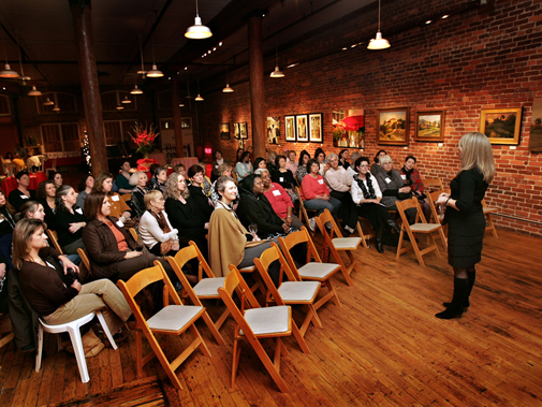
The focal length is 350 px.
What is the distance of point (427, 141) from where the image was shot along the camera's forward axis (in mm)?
7122

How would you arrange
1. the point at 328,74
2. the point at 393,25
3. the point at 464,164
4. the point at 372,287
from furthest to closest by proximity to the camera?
1. the point at 328,74
2. the point at 393,25
3. the point at 372,287
4. the point at 464,164

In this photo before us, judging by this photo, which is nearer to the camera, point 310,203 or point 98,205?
point 98,205

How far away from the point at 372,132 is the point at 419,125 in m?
1.35

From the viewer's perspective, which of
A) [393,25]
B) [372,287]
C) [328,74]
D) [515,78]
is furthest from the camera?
[328,74]

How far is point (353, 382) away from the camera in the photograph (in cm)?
265

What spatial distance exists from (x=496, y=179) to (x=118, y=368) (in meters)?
6.28

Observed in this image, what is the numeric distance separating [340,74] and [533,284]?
677cm

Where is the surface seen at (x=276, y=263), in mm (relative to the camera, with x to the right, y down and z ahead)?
(55, 650, 3761)

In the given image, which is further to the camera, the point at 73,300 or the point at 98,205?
the point at 98,205

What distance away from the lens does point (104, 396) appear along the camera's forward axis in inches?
101

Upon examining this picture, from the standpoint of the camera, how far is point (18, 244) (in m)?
2.66

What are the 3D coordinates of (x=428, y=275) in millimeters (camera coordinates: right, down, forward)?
(1977, 903, 4441)

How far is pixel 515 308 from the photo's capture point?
3.61 meters

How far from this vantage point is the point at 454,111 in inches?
257

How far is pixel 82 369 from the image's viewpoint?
2.72 meters

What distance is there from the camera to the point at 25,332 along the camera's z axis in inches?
109

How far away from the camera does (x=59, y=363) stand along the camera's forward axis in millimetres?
3010

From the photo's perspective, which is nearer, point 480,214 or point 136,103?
point 480,214

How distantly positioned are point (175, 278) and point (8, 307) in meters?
1.51

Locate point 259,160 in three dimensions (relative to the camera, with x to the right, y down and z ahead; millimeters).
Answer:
(-243, -862, 6953)

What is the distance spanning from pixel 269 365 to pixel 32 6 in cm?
918

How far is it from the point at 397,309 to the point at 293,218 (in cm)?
203
